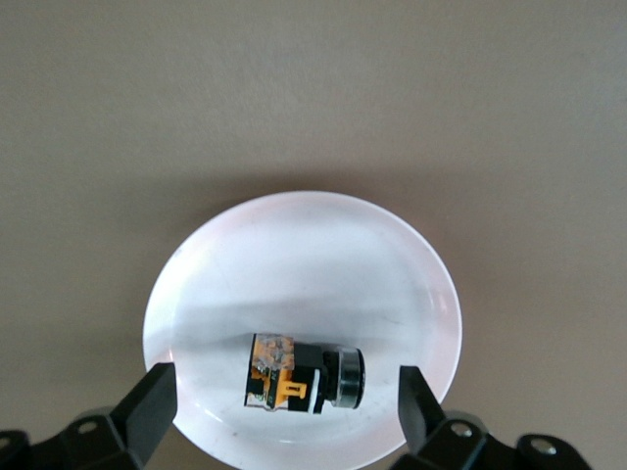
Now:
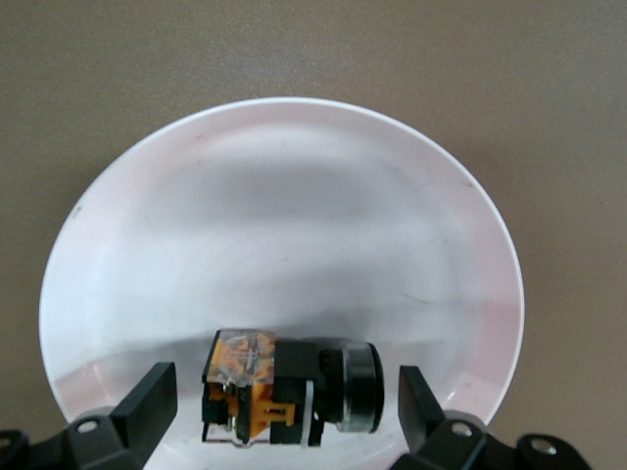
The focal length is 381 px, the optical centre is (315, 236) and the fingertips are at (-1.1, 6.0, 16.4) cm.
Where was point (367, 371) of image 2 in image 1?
[355, 367]
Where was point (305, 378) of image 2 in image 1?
[314, 368]
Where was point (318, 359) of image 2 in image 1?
[323, 357]
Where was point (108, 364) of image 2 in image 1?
[177, 351]
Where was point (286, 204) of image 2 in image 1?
[307, 252]
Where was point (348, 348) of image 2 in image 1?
[343, 351]
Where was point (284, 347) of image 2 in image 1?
[299, 347]
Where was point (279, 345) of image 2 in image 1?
[296, 346]
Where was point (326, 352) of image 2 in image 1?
[328, 353]
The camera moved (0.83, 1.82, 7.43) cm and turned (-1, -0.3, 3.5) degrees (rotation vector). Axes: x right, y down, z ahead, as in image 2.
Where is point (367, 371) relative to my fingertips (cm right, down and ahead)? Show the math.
In image 1: (355, 367)
Lens distortion: small, but the parallax is too slight for a reliable depth
Depth ≈ 14.6 cm
Right of the camera = (x − centre x) × depth ÷ focal length = (367 − 315) × 14.6 ÷ 381 = 2.0 cm
Down from the camera = (y − centre y) × depth ÷ focal length = (371 − 236) × 14.6 ÷ 381 = 5.2 cm
Offset = (right, down, depth) − fingertips = (2.0, 5.2, 14.6) − (-1.1, 6.0, 16.4) = (3.1, -0.8, -1.8) cm
Is that point where the fingertips would close? maybe
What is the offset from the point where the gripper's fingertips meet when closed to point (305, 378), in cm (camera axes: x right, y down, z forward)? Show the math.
In image 1: (314, 368)
Lens distortion: small
Without the rotation = (314, 368) rotated by (1, 0.3, -3.5) degrees = (324, 360)
Parallax in x = 324 − 305 = 19 px
Pixels from centre = 324 − 315 = 9 px
Depth = (focal length × move right − pixels from centre × move ahead) ÷ parallax = (381 × 0.83 − 9 × 7.43) ÷ 19 = (316.23 − 66.87) ÷ 19 = 249.36 ÷ 19 = 13.1 cm
Right of the camera = (x − centre x) × depth ÷ focal length = (305 − 315) × 13.1 ÷ 381 = -0.3 cm
Down from the camera = (y − centre y) × depth ÷ focal length = (378 − 236) × 13.1 ÷ 381 = 4.9 cm
Offset = (right, down, depth) − fingertips = (-0.3, 4.9, 13.1) − (-1.1, 6.0, 16.4) = (0.8, -1.1, -3.3) cm
Is that point where the fingertips would close? maybe
